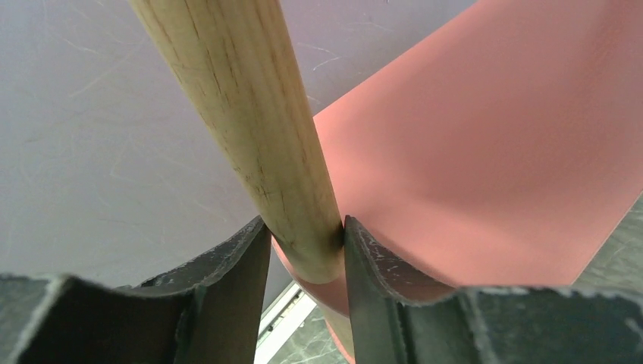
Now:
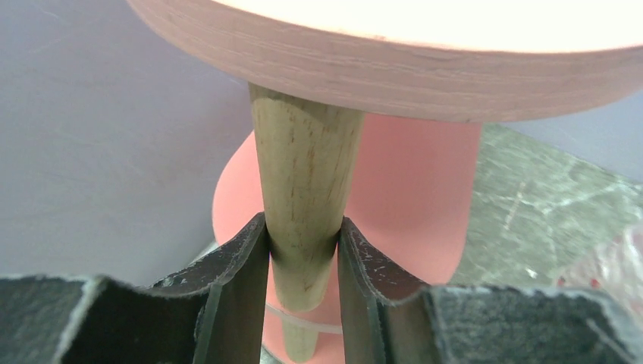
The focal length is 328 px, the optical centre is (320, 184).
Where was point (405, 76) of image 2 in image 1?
out of view
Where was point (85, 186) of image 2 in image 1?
[152, 229]
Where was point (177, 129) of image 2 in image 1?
hidden
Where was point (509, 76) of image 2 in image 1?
out of view
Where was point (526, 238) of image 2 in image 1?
out of view
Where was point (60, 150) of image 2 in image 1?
[120, 195]
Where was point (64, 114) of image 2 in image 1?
[120, 156]
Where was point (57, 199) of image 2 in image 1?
[124, 246]
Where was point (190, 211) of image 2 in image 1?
hidden
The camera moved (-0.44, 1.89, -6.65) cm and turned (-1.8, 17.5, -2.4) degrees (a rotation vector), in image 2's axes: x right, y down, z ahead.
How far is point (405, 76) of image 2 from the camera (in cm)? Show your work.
In image 1: out of view, so can't triangulate
Estimated depth: about 5.4 cm
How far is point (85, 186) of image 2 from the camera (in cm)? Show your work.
In image 1: (152, 229)
Lens distortion: small
Without the rotation = (152, 229) rotated by (1.8, -17.5, 2.4) degrees = (-5, 217)
Parallax in x = -5 - 85 = -90 px
Pixels from centre = -5 - 320 = -325 px
Depth = (focal length * move right - pixels from centre * move ahead) / parallax = (328 * (-0.44) - (-325) * (-6.65)) / (-90) = (-144.32 - 2161.25) / (-90) = -2305.57 / (-90) = 25.6 cm
